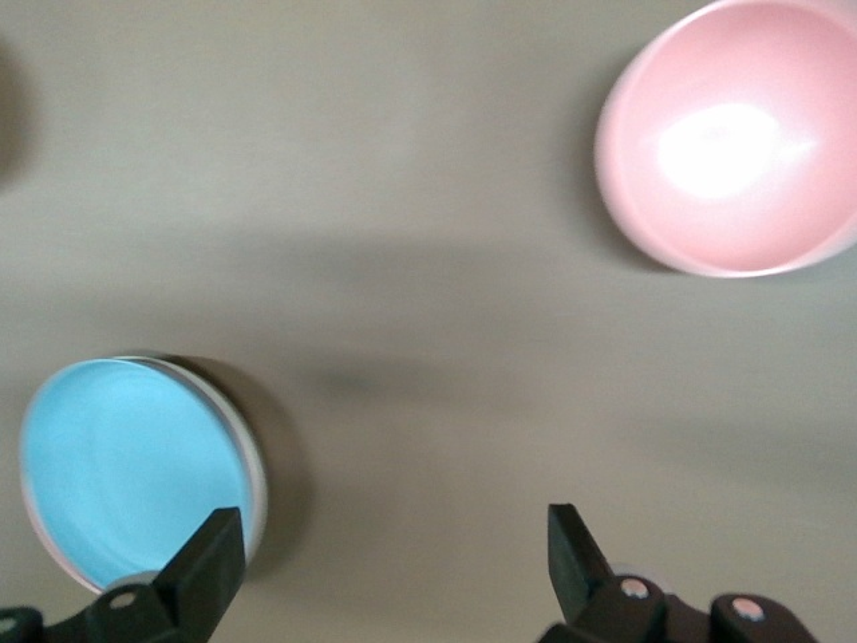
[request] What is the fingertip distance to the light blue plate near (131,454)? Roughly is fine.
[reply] 33 centimeters away.
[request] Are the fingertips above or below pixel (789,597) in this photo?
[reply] In the photo, the fingertips are above pixel (789,597).
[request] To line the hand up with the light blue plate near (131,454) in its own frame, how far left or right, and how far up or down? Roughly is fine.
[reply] It's 22 centimeters to the left and 7 centimeters down in the gripper's frame.
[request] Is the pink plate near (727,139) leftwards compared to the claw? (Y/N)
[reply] N
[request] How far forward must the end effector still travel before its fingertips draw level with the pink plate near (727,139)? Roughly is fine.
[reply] About 15 centimeters, forward only.
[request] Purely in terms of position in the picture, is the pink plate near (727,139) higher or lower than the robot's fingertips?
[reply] In the picture, the pink plate near (727,139) appears higher than the robot's fingertips.
